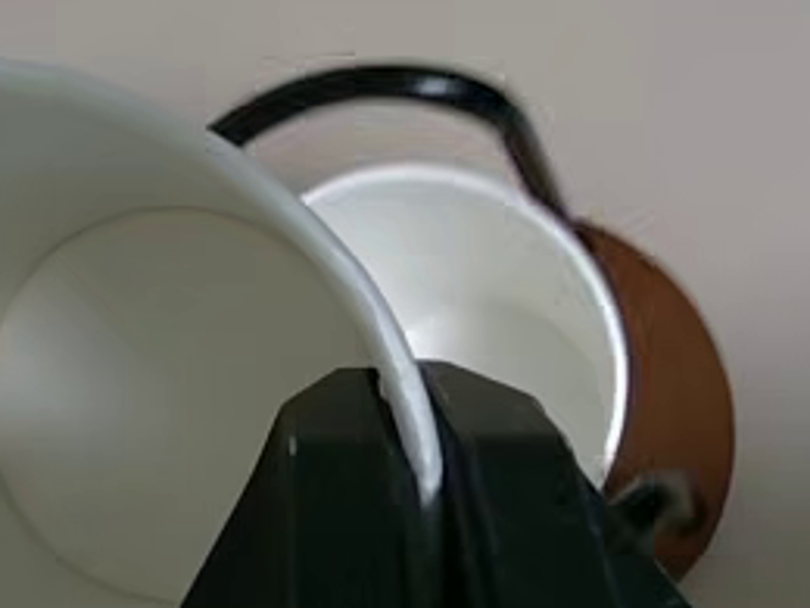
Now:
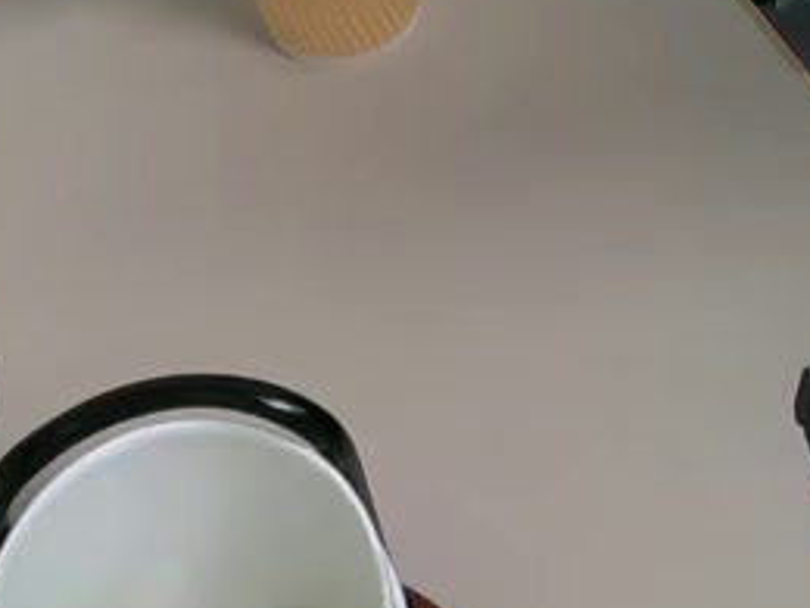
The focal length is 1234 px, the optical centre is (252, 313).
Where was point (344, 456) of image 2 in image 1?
[513, 121]
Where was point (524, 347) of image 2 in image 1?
out of view
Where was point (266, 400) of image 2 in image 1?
[419, 78]
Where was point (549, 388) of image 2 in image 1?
out of view
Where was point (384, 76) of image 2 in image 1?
out of view
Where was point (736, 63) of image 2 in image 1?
out of view
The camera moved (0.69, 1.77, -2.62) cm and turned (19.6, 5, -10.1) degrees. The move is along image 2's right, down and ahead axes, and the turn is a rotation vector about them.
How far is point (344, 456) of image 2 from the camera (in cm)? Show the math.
Same point in image 1: (513, 121)
Lens distortion: small
With the camera's turn undone = (513, 121) rotated by (-19.6, -5, 10.1) degrees = (396, 585)
Parallax in y = 585 - 456 = 129 px
Pixels from centre = 585 - 313 = 272 px
Depth = (focal length × move down - pixels from centre × move ahead) / parallax = (1234 × 1.77 - 272 × (-2.62)) / 129 = (2184.18 - (-712.64)) / 129 = 2896.82 / 129 = 22.5 cm
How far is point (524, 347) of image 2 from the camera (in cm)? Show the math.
Same point in image 1: out of view, so can't triangulate
Depth by eye ≈ 33.0 cm
